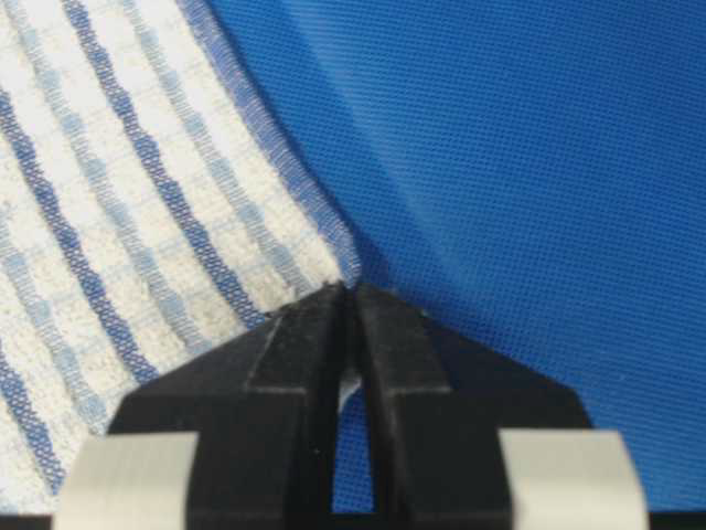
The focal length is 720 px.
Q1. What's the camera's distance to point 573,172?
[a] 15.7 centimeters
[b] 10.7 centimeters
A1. [a]

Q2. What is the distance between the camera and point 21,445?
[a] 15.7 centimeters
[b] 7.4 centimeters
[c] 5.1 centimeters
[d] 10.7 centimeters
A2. [a]

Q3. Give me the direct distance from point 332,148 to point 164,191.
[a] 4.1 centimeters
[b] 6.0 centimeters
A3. [a]

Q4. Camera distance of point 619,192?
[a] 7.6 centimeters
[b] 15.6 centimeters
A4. [b]

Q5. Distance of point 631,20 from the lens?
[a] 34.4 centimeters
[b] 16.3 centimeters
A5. [b]

